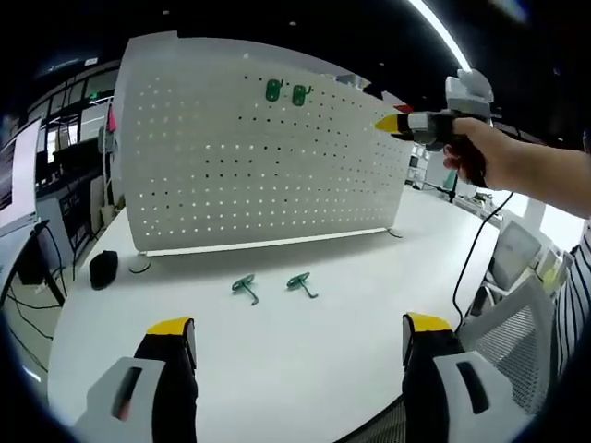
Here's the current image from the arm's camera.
the white perforated mounting plate located at (259, 157) depth from viewpoint: 33.4cm
line length the spot at (184, 332) to the white perforated mounting plate located at (259, 157): 31.4cm
depth excess of the spot at (202, 225) over the spot at (273, 316): 8.7cm
range to the white bench located at (323, 341): 22.3cm
the spot at (324, 120) camera depth: 35.1cm
